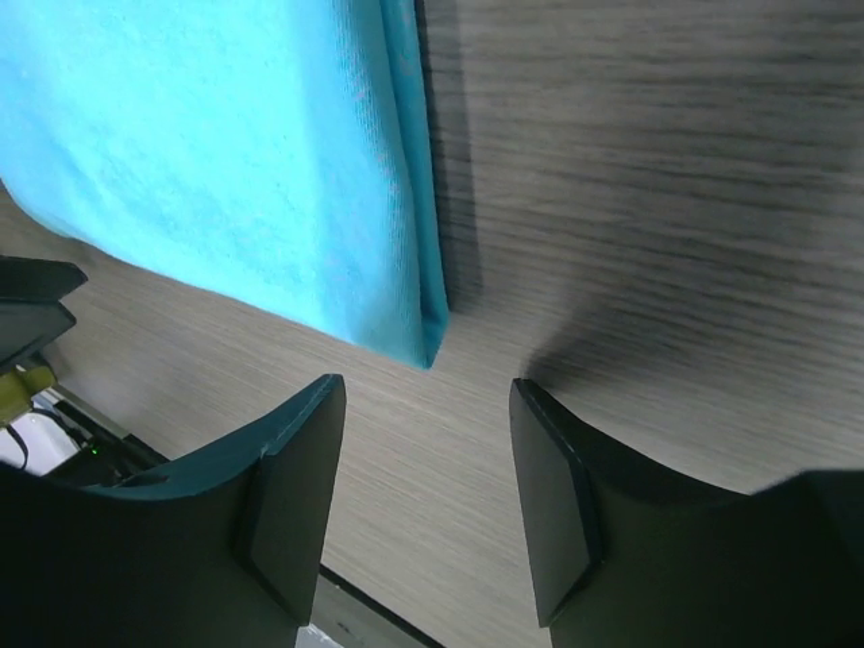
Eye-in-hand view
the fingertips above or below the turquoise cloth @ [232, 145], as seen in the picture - Below.
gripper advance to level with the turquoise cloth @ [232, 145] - 4.9 cm.
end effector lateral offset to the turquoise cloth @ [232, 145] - 5.3 cm left.
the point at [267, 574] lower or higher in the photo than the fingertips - Lower.
